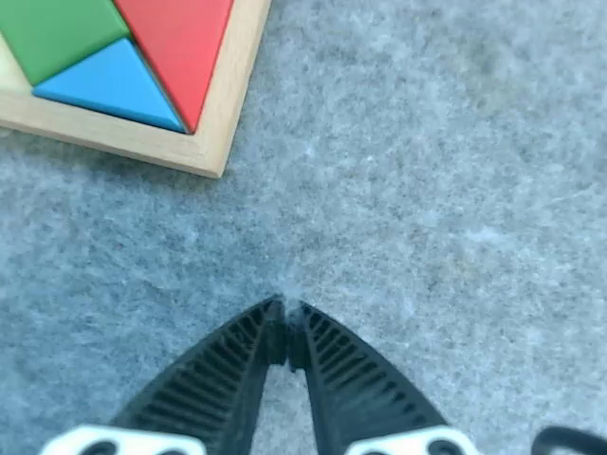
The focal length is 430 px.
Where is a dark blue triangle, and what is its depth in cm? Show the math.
Pixel: (112, 82)
Edges: (108, 113), (126, 39)
Span in the image = √((126 - 108)² + (113 - 39)²) = 76 px
Actual span ≈ 2.4 cm
Depth = focal length × actual span / span in the image = 430 × 2.4 / 76 = 13.6 cm
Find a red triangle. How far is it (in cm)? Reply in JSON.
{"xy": [177, 33], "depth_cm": 13.5}
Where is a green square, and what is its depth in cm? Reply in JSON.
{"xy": [49, 33], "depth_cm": 13.2}
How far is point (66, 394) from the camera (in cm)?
12.8
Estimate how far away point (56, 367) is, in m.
0.129
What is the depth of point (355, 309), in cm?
13.6
